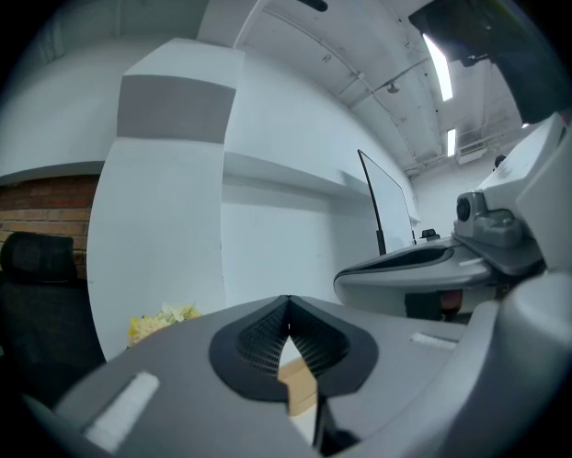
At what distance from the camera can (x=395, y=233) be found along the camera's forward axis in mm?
888

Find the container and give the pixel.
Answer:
[298,394]

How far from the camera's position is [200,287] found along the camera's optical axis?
318mm

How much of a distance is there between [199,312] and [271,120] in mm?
879

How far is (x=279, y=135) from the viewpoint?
0.633 metres

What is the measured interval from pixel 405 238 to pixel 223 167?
1506mm

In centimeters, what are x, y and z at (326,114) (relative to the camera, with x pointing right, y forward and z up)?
(37.3, 104.9, 107.3)

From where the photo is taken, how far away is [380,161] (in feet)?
5.433

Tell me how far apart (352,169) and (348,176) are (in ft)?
0.445

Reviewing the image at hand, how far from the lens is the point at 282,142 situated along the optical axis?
0.636 metres

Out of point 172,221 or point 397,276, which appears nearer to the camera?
point 397,276

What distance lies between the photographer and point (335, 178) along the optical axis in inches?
32.44

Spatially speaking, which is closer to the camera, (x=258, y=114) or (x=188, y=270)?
(x=188, y=270)

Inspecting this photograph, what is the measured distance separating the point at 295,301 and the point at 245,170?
2.087ft

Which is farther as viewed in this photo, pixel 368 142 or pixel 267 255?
pixel 368 142

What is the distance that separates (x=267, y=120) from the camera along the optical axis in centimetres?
61.2

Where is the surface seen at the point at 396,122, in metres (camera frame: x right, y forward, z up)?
(1.941, 1.667, 1.861)

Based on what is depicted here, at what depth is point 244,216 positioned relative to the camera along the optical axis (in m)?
0.626
